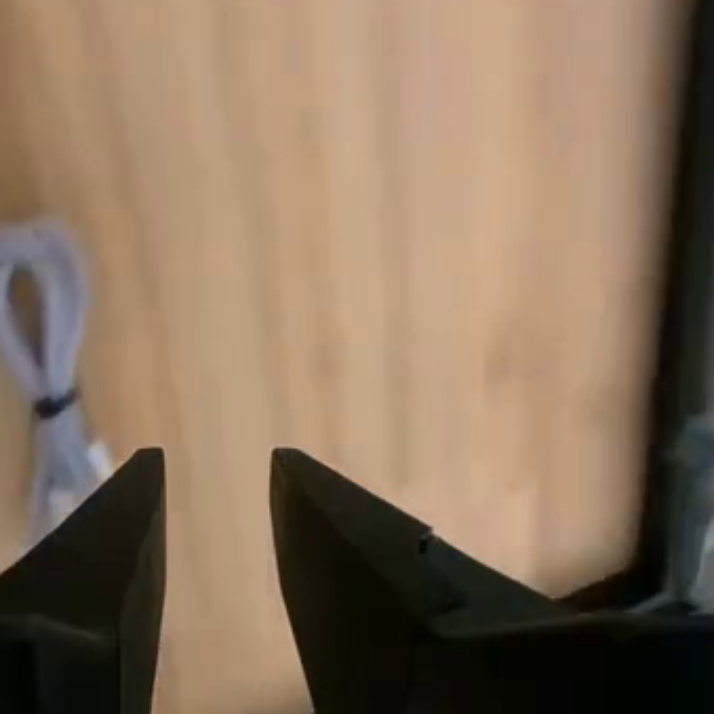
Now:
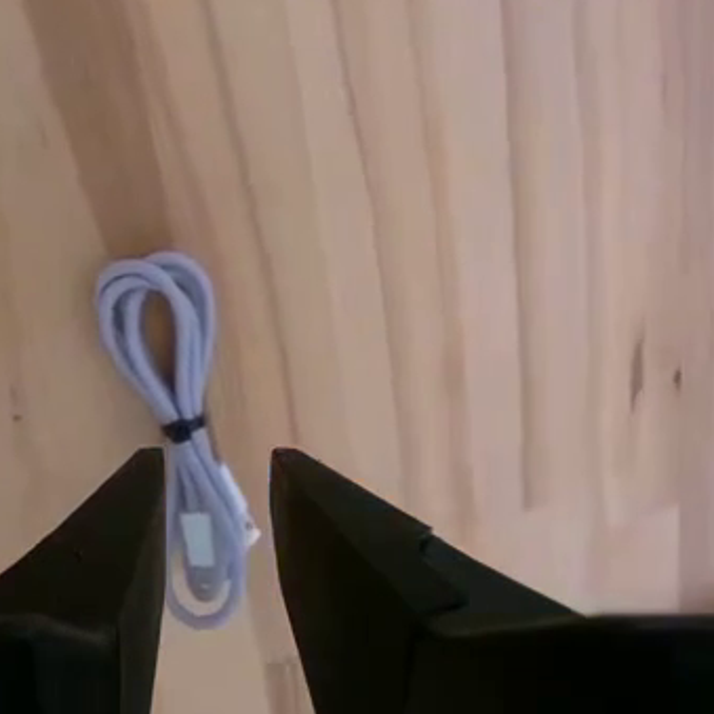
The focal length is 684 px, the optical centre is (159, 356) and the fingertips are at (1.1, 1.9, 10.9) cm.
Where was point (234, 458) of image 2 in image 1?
[108, 435]
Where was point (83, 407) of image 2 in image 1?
out of view
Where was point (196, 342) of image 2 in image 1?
[67, 318]
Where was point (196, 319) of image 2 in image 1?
[67, 294]
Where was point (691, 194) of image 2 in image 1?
[559, 194]
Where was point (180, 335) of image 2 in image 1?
[48, 311]
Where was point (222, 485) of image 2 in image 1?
[92, 463]
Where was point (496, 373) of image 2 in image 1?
[368, 359]
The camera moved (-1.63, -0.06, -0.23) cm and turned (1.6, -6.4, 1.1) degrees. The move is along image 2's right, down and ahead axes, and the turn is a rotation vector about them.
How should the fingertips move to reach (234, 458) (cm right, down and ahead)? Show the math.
Same point in image 1: (108, 435)
Lens distortion: small
Without the rotation = (108, 435) rotated by (-1.6, 6.4, -1.1) degrees = (186, 455)
Parallax in x = 186 - 234 = -48 px
Pixels from centre = 186 - 159 = 27 px
Depth = (focal length * move right - pixels from centre * move ahead) / parallax = (684 * (-1.63) - 27 * (-0.23)) / (-48) = (-1114.92 - (-6.21)) / (-48) = -1108.71 / (-48) = 23.1 cm
Right of the camera = (x - centre x) * depth / focal length = (234 - 159) * 23.1 / 684 = 2.5 cm
Down from the camera = (y - centre y) * depth / focal length = (458 - 356) * 23.1 / 684 = 3.4 cm
From the fingertips = (right, down, depth) - fingertips = (2.5, 3.4, 23.1) - (1.1, 1.9, 10.9) = (1.4, 1.5, 12.2) cm
Is that point where the fingertips would close? no
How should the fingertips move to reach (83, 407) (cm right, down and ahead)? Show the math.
Same point in image 1: out of view, so can't triangulate
Depth ≈ 21.1 cm
Right of the camera = (x - centre x) * depth / focal length = (83 - 159) * 21.1 / 684 = -2.3 cm
Down from the camera = (y - centre y) * depth / focal length = (407 - 356) * 21.1 / 684 = 1.6 cm
From the fingertips = (right, down, depth) - fingertips = (-2.3, 1.6, 21.1) - (1.1, 1.9, 10.9) = (-3.4, -0.3, 10.2) cm
Is that point where the fingertips would close? no
